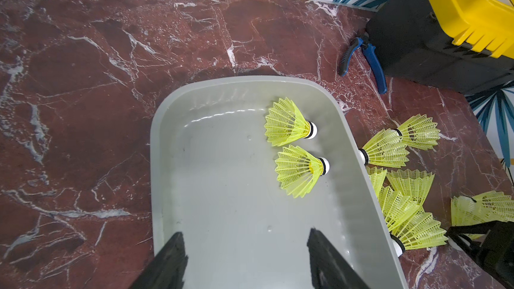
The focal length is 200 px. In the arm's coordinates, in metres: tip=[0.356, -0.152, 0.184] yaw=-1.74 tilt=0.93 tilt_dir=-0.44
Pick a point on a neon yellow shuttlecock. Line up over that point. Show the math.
Neon yellow shuttlecock: at (383, 152)
Where the gripper would land: (199, 227)
Offset right in the picture ≈ 0.275 m
Offset up in the picture ≈ 0.101 m
Picture right, in the arm's axes = (cos(yaw), sin(yaw)) = (cos(-1.74), sin(-1.74)) = (-0.168, -0.986)
Picture up, in the arm's axes = (-sin(yaw), cos(yaw)) = (0.986, -0.168)
Move = offset right × picture right + offset up × picture up = 0.275 × (-0.168, -0.986) + 0.101 × (0.986, -0.168) = (0.053, -0.288) m
New position = tip + move = (0.356, -0.152) + (0.053, -0.288) = (0.409, -0.440) m
Length of the move = √(0.053² + (-0.288)²) = 0.293 m
Already lined up (within 0.02 m)? 0.293 ≥ 0.02, so no
